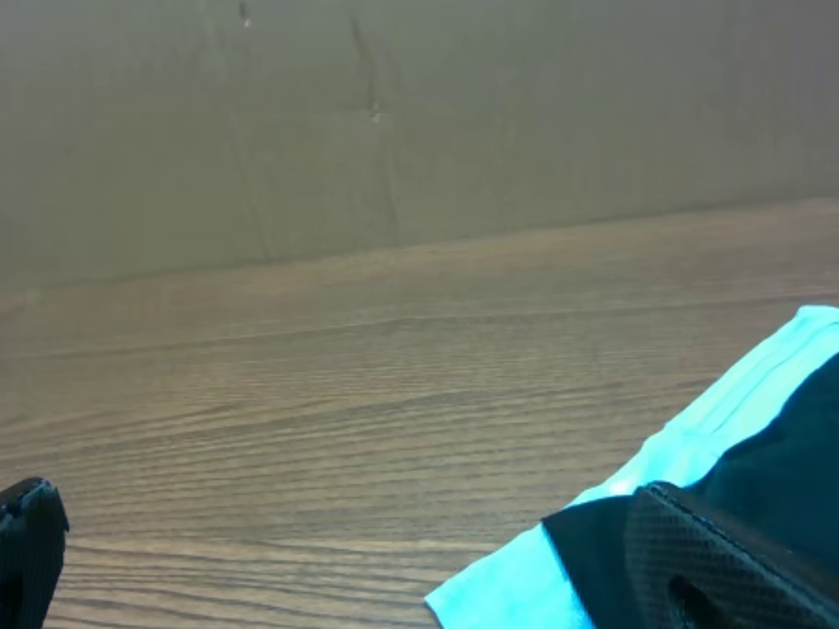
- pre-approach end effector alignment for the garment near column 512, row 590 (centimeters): 7.4 to the right, then 16.2 down
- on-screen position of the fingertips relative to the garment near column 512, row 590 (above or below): above
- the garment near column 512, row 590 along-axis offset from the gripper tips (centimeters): 11.8
